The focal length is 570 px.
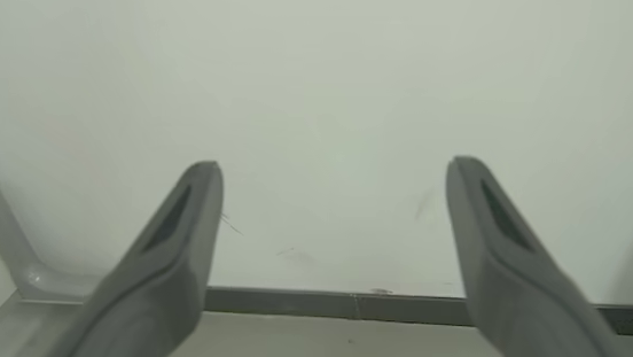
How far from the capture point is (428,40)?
0.532 metres

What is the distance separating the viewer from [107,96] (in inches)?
26.54

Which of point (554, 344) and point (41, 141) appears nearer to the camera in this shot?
point (554, 344)

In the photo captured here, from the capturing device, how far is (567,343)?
0.242 feet

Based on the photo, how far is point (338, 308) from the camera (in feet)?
2.542

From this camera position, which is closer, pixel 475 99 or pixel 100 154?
pixel 475 99

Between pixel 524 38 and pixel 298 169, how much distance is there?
0.282 meters

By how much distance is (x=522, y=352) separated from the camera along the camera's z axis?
79mm

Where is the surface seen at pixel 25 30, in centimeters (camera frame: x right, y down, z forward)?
(-33.8, -17.4, 64.8)

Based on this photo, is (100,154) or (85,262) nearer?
(100,154)

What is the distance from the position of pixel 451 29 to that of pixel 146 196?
0.450 metres

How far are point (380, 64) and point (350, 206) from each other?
0.185 metres

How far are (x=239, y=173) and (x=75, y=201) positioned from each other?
26.9 centimetres

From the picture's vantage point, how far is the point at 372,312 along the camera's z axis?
2.504 ft

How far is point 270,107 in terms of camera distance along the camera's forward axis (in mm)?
622

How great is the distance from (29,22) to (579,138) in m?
0.608

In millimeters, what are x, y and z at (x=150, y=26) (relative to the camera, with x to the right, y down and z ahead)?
(-177, -164, 603)

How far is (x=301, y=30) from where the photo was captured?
0.561 metres

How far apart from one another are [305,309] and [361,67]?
1.229ft

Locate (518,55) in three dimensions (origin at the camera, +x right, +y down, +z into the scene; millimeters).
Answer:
(186, -113, 517)

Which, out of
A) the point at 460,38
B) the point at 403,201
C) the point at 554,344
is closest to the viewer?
the point at 554,344

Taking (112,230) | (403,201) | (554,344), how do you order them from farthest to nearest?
(112,230) > (403,201) > (554,344)

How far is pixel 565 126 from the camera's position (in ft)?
1.788
